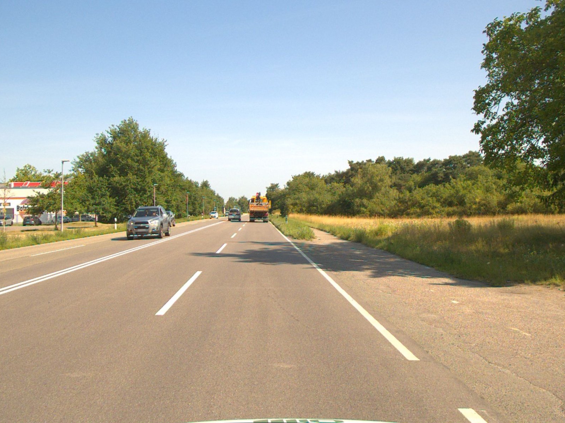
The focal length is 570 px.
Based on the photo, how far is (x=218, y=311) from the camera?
8.79m

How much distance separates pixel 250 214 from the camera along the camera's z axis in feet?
242

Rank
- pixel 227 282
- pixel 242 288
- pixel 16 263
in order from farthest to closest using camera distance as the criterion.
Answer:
pixel 16 263 → pixel 227 282 → pixel 242 288

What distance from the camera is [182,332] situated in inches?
279

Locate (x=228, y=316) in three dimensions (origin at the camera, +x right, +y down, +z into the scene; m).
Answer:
(-0.79, 1.46, 8.36)

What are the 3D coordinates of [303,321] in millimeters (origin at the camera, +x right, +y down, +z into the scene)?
(295, 1478, 8027)

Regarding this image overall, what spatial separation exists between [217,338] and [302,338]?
3.36 ft

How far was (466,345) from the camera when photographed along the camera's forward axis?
6806mm

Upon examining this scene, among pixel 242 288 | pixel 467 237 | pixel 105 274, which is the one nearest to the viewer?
pixel 242 288

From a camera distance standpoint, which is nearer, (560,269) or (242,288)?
(242,288)

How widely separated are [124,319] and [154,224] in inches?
911

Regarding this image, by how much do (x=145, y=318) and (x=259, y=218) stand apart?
67.0 meters

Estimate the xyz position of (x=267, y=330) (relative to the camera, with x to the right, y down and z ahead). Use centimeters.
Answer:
(-19, 146, 735)

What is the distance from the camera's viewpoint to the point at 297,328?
7463 mm

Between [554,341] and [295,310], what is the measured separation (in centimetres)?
360

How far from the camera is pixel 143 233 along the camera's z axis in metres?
30.7

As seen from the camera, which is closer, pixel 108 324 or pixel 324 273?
pixel 108 324

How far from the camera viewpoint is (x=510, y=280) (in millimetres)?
13508

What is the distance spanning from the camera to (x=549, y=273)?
45.0 ft

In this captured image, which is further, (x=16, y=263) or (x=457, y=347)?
(x=16, y=263)

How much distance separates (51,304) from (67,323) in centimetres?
170

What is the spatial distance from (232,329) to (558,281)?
854 cm

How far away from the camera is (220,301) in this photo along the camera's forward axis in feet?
31.6
